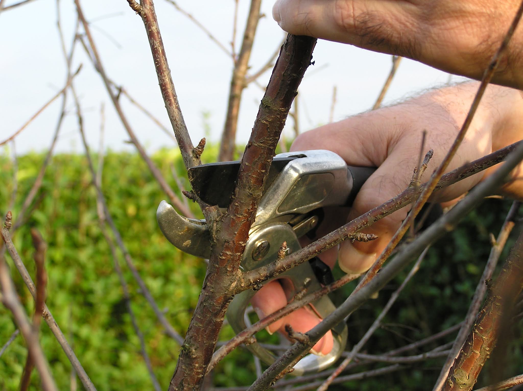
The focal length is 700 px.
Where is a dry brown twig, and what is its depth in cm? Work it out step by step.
Location: (119, 237)
Edges: (71, 87), (180, 344)
Size in pixels = √((180 - 71)² + (344 - 87)²) = 279 px
True size ≈ 19.8 cm
Distance = focal length · true size / size in pixels = 700 · 19.8 / 279 = 49.7 cm
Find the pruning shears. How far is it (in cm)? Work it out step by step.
Location: (274, 228)
Edges: (274, 158), (300, 374)
Size in pixels = √((300 - 274)² + (374 - 158)²) = 218 px
True size ≈ 11.5 cm
Distance = focal length · true size / size in pixels = 700 · 11.5 / 218 = 36.9 cm
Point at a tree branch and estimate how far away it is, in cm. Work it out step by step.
Location: (368, 218)
Edges: (238, 287), (521, 143)
Size in pixels = √((521 - 238)² + (287 - 143)²) = 318 px
True size ≈ 14.0 cm
Distance = focal length · true size / size in pixels = 700 · 14.0 / 318 = 30.8 cm
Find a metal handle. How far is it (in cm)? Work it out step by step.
Location: (297, 285)
Edges: (258, 229), (317, 371)
Size in pixels = √((317 - 258)² + (371 - 229)²) = 154 px
True size ≈ 8.8 cm
Distance = focal length · true size / size in pixels = 700 · 8.8 / 154 = 40.0 cm
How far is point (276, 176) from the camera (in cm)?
35.7
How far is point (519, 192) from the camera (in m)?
0.41
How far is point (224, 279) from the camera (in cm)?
31.4
